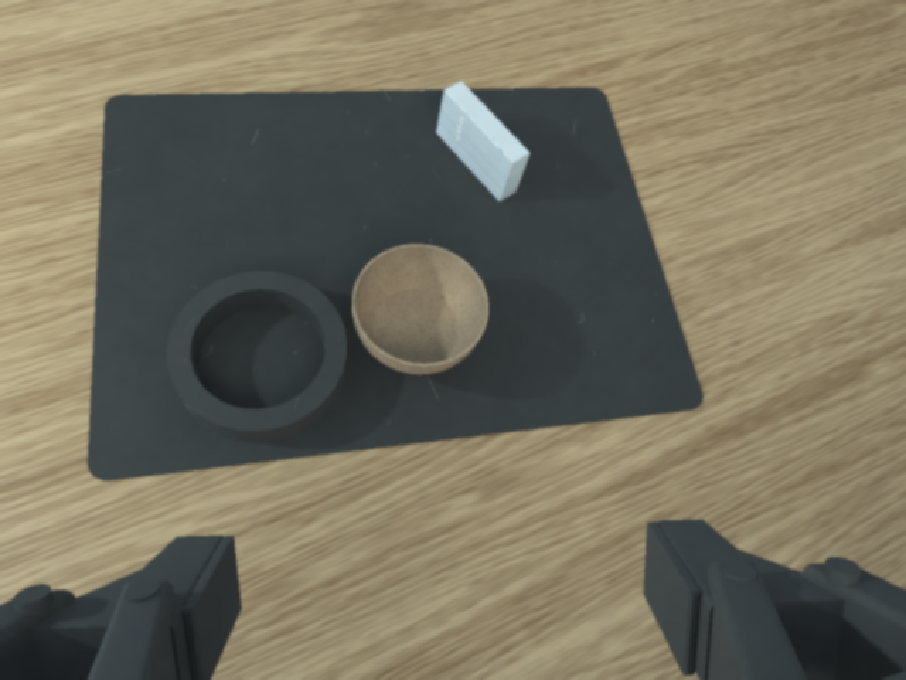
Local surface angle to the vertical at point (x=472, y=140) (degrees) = 0 degrees
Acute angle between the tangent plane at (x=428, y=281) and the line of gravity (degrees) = 35 degrees
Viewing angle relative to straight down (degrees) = 26 degrees
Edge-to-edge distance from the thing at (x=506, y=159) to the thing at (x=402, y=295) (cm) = 8.3 cm
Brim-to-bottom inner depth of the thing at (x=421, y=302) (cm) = 3.4 cm
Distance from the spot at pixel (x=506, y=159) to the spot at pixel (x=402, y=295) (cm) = 11.6 cm
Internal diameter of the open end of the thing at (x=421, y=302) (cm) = 7.8 cm
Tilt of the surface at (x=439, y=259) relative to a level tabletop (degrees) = 83 degrees
